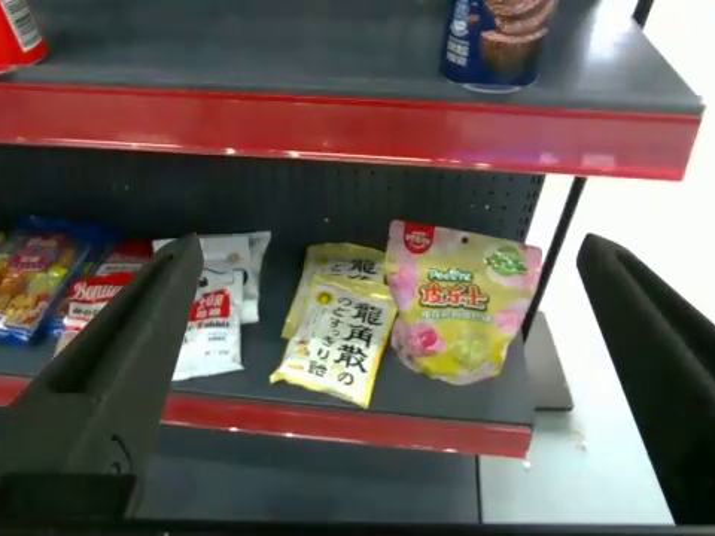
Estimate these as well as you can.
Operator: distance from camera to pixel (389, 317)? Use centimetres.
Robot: 68.9 cm
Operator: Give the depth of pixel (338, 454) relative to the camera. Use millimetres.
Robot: 982 mm
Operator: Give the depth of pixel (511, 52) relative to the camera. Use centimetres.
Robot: 28.6 cm
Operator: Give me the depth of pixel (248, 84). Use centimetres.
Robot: 31.1 cm
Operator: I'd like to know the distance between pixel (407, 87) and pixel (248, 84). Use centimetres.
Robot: 10.1 cm
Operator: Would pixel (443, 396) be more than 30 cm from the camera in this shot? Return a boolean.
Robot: true
